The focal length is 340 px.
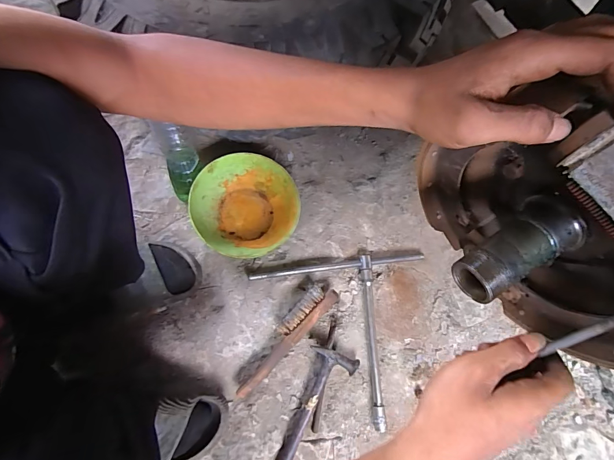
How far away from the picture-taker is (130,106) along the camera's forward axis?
31.6 centimetres

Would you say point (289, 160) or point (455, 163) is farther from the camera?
point (289, 160)

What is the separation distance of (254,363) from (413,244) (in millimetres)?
382

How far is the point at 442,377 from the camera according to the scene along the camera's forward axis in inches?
10.22

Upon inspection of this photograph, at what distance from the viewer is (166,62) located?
0.294 meters

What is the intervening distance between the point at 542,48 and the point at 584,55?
0.021 m

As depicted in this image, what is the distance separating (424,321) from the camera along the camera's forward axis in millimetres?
664

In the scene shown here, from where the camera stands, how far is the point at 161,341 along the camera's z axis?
608 millimetres

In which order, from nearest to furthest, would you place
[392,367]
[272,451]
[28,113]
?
[28,113] < [272,451] < [392,367]

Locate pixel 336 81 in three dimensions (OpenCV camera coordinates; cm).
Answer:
(2.3, -11.4, 26.2)

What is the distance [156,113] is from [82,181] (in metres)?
0.118

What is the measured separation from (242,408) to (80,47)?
21.75 inches

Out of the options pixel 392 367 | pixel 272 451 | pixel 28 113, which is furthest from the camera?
pixel 392 367

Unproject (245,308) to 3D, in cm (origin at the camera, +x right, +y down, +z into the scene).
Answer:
(-11.4, 14.6, 63.9)

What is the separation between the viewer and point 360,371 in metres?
0.631

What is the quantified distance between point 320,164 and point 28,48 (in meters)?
0.551

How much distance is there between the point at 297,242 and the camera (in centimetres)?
69.0

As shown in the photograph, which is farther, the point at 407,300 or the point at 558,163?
the point at 407,300

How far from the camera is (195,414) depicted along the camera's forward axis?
0.544m

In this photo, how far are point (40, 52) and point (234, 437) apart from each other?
57.2 cm

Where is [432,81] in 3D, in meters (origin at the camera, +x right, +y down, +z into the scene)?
(0.086, -0.102, 0.236)

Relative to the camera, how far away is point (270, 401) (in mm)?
596

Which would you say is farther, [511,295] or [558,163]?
[511,295]
